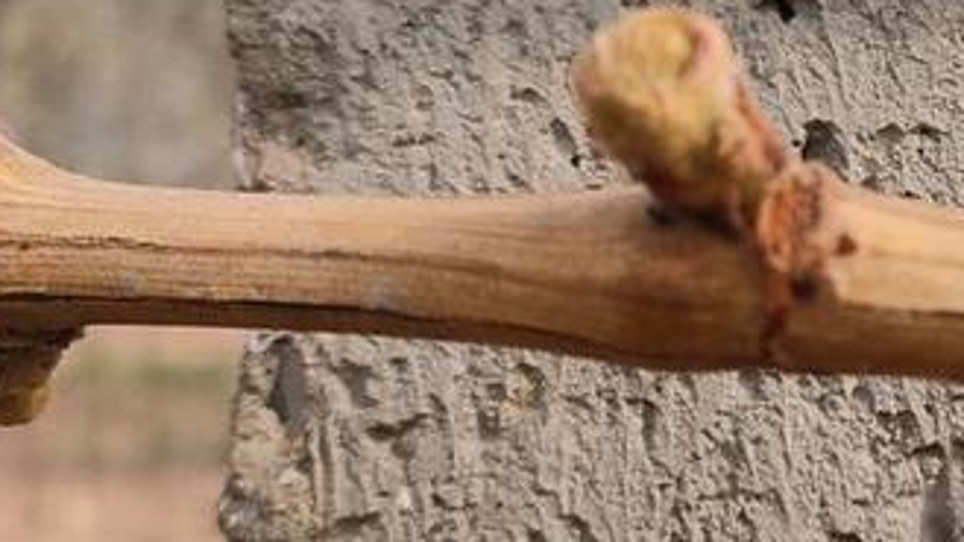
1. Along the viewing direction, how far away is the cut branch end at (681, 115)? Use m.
0.233
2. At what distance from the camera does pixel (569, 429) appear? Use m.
0.335
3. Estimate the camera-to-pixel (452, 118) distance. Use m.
0.337
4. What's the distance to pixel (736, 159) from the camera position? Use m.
0.238
